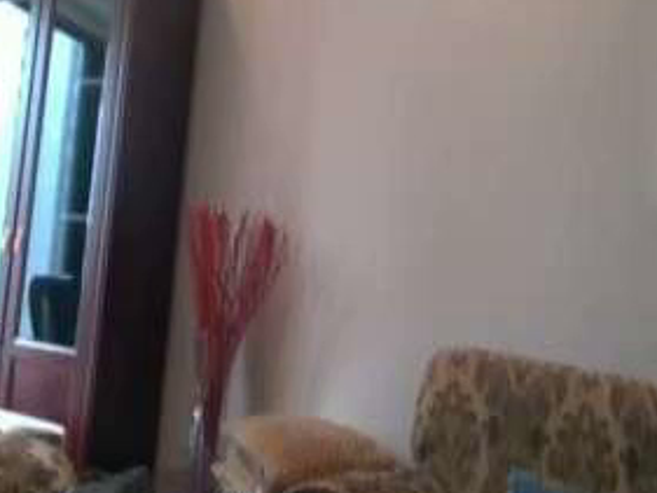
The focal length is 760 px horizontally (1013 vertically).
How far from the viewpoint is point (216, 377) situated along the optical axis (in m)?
2.681

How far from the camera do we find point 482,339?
248.7 centimetres

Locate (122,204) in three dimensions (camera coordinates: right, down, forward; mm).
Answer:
(-758, -119, 2753)

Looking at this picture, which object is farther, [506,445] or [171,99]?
[171,99]

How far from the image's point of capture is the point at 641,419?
2.012m

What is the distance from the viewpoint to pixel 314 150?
2820 millimetres

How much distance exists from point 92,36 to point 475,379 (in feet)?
5.672

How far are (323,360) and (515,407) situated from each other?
31.12 inches

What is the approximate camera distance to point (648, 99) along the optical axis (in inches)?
93.03

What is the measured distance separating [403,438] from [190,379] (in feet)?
2.913

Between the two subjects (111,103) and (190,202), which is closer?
(111,103)

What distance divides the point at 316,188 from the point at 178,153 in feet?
2.022

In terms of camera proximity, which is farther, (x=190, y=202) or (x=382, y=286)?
(x=190, y=202)

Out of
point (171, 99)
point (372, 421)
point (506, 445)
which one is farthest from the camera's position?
point (171, 99)

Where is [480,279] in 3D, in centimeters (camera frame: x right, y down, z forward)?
(49.4, 7.7, 251.4)

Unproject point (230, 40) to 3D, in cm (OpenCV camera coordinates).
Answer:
(-39.8, -62.4, 303.4)

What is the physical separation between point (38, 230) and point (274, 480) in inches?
54.41

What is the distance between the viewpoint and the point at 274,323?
2.810 meters

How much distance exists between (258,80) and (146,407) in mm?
1048

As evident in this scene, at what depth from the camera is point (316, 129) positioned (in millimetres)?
2824

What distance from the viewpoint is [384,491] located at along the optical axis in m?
1.852

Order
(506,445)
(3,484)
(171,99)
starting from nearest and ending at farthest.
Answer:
(3,484) < (506,445) < (171,99)

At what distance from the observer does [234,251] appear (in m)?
2.808
